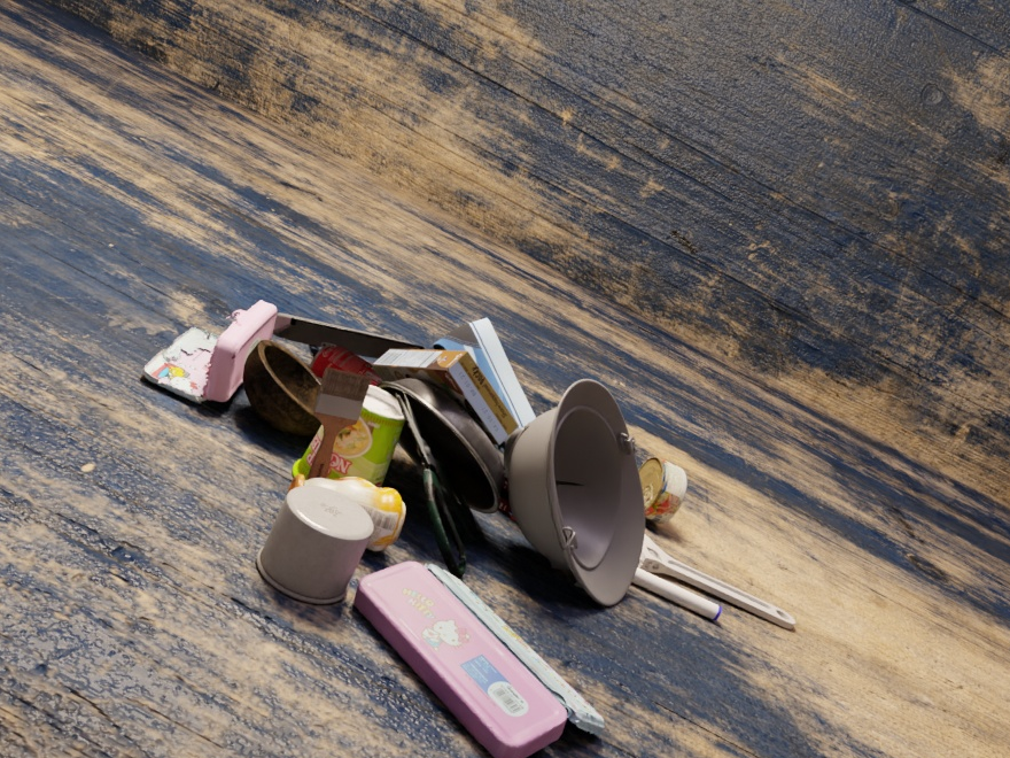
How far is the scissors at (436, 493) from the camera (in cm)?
105.4
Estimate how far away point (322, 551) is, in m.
0.881
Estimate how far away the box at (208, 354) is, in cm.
119.6
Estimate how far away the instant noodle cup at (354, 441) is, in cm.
108.5
